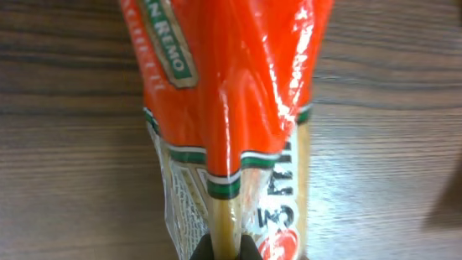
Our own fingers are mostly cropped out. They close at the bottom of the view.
You point straight at the snack bag at pixel <231, 171> after moving 0.2 centimeters right and 3.4 centimeters up.
The snack bag at pixel <231, 171> sits 7.6 centimeters from the camera.
